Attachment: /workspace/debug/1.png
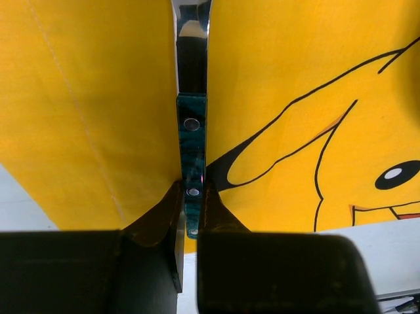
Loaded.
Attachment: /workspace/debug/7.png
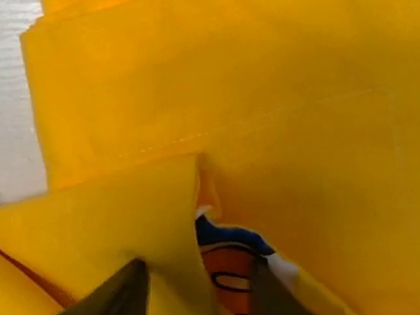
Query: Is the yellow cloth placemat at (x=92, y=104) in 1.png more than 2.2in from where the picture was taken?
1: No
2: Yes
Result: 2
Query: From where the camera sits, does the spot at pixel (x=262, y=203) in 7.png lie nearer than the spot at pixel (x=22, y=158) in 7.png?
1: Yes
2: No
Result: 1
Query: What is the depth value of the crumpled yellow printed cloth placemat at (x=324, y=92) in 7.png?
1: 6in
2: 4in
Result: 1
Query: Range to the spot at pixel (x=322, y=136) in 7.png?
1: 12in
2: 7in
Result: 2
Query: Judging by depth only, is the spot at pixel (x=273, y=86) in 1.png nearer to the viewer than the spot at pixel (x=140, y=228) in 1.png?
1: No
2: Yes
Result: 1
